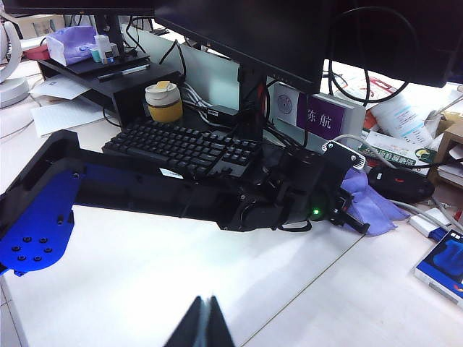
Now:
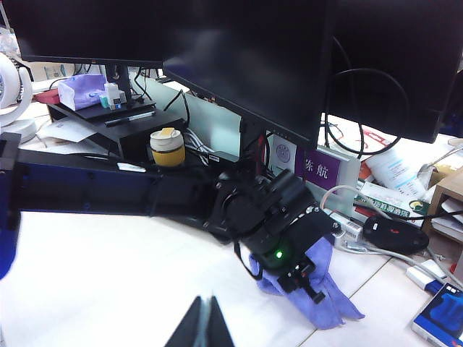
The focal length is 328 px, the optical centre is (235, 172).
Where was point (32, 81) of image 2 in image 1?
[21, 38]
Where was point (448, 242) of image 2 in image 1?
[453, 190]
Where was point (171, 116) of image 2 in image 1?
[166, 69]
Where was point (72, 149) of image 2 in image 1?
[67, 107]
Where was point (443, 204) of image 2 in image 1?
[451, 151]
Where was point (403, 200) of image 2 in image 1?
[409, 149]
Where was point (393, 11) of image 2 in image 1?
out of view
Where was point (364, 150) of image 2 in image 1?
[370, 98]
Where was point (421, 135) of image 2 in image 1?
[430, 79]
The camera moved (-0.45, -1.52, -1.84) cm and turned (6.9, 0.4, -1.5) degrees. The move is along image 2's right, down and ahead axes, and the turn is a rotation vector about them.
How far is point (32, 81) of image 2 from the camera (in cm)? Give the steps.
In image 1: (21, 38)
Lens distortion: small
Without the rotation = (21, 38) rotated by (-6.9, -0.4, 1.5) degrees = (30, 76)
Parallax in y = 76 - 81 = -5 px, too small to triangulate
Estimated depth: about 167.5 cm
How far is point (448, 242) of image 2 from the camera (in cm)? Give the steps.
In image 1: (453, 190)
Lens distortion: small
Without the rotation = (453, 190) rotated by (-6.9, -0.4, 1.5) degrees = (452, 236)
Parallax in y = 236 - 242 = -6 px, too small to triangulate
Estimated depth: about 62.1 cm
